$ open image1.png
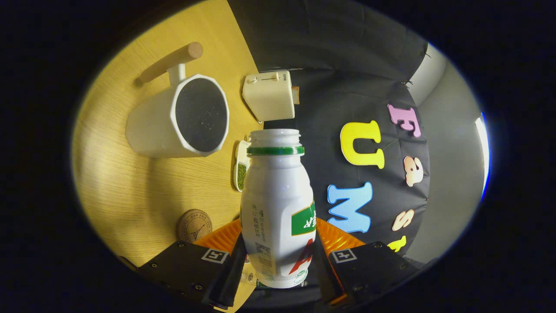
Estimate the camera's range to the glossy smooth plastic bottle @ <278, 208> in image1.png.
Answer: About 7.9 cm from the camera.
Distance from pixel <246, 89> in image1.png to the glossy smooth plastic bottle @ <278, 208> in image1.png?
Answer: Around 40.6 cm.
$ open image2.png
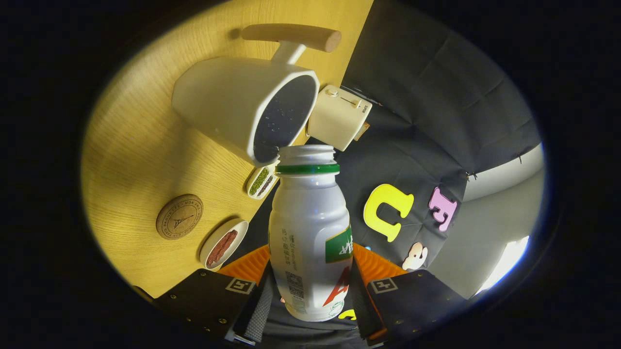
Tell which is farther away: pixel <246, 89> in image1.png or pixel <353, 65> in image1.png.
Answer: It's pixel <353, 65> in image1.png.
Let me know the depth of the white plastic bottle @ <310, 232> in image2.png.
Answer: Estimated at 8.0 cm.
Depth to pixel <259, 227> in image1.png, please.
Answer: Maybe 8.3 cm.
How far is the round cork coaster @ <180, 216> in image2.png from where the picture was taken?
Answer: Roughly 15.9 cm.
